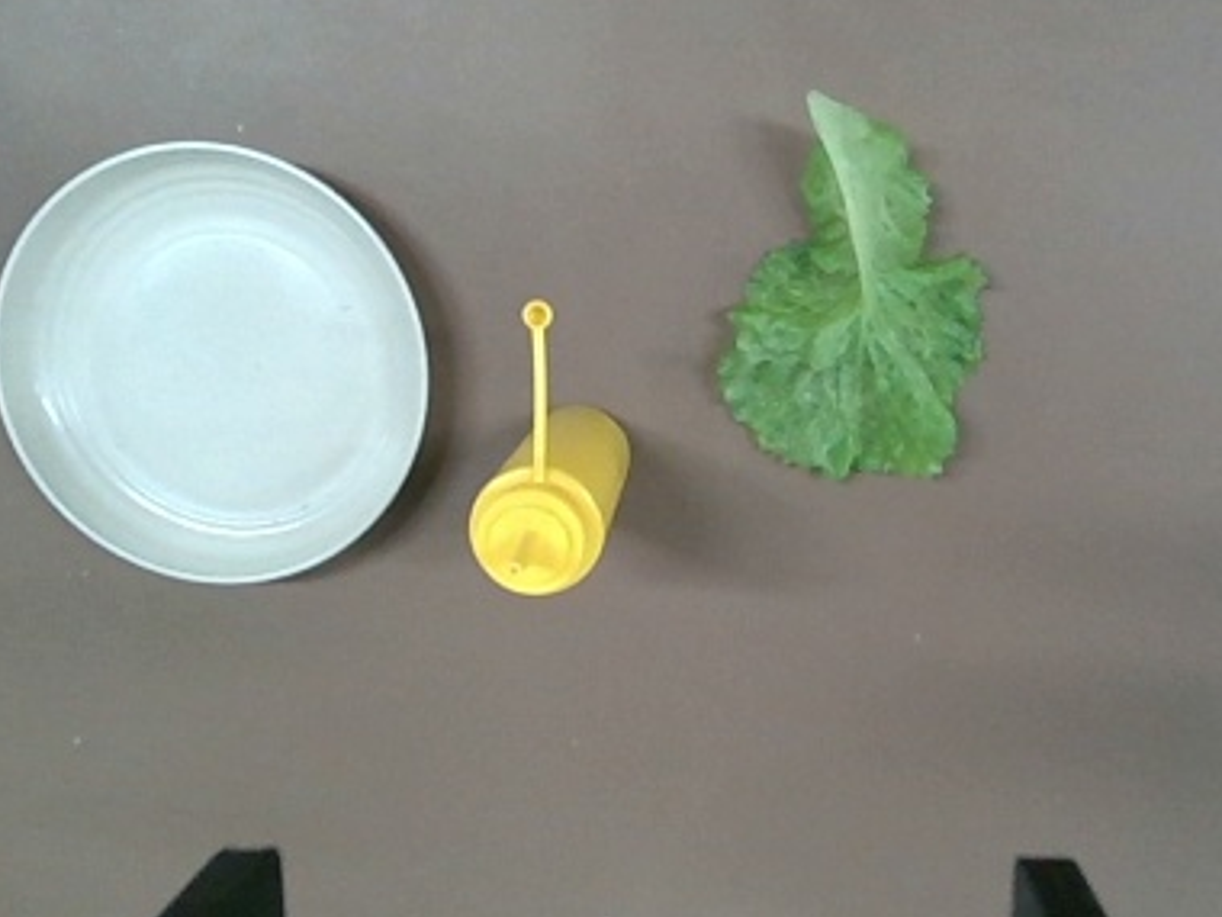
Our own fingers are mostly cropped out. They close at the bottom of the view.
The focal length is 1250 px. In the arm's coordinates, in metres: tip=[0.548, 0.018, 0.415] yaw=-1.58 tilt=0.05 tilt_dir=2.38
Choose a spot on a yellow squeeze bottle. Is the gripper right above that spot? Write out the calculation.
Yellow squeeze bottle: pixel (545, 509)
Spot straight below the gripper: (740, 424)
Offset right in the image ≈ -0.064 m
Offset up in the image ≈ -0.007 m
Image right, in the arm's axes = (cos(yaw), sin(yaw)) = (cos(-1.58), sin(-1.58)) = (-0.009, -1.000)
Image up, in the arm's axes = (-sin(yaw), cos(yaw)) = (1.000, -0.009)
Move = offset right × image right + offset up × image up = -0.064 × (-0.009, -1.000) + (-0.007) × (1.000, -0.009) = (-0.006, 0.064) m
Goal = tip + move = (0.548, 0.018) + (-0.006, 0.064) = (0.542, 0.082) m
Distance to move = √((-0.006)² + 0.064²) = 0.064 m
Lined up (within 0.02 m)? 0.064 ≥ 0.02, so no
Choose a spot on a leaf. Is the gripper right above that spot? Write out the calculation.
Leaf: pixel (857, 333)
Spot straight below the gripper: (740, 424)
Offset right in the image ≈ 0.052 m
Offset up in the image ≈ 0.043 m
Image right, in the arm's axes = (cos(yaw), sin(yaw)) = (cos(-1.58), sin(-1.58)) = (-0.009, -1.000)
Image up, in the arm's axes = (-sin(yaw), cos(yaw)) = (1.000, -0.009)
Move = offset right × image right + offset up × image up = 0.052 × (-0.009, -1.000) + 0.043 × (1.000, -0.009) = (0.043, -0.052) m
Goal = tip + move = (0.548, 0.018) + (0.043, -0.052) = (0.591, -0.034) m
Distance to move = √(0.043² + (-0.052)²) = 0.067 m
Lined up (within 0.02 m)? 0.067 ≥ 0.02, so no
